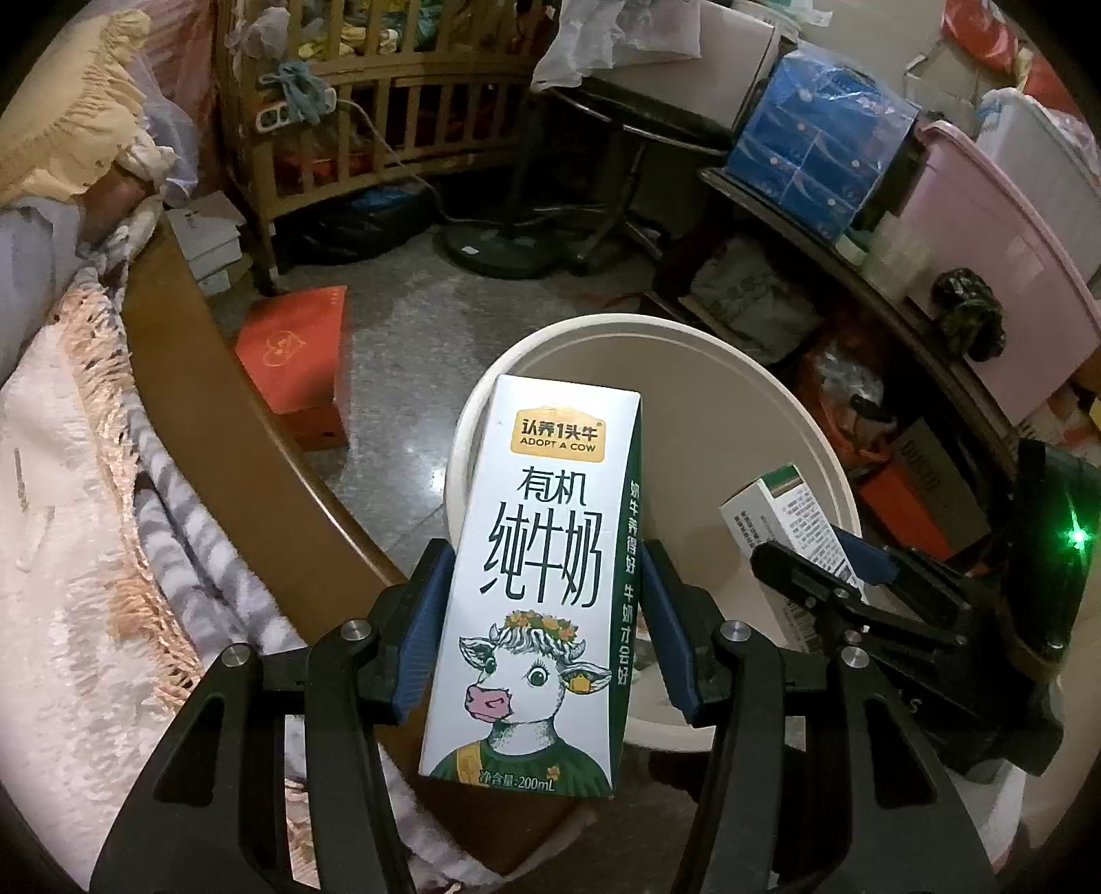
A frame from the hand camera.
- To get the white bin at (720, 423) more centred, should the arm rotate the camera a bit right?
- yes
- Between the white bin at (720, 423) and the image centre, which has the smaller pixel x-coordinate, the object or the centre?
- the centre
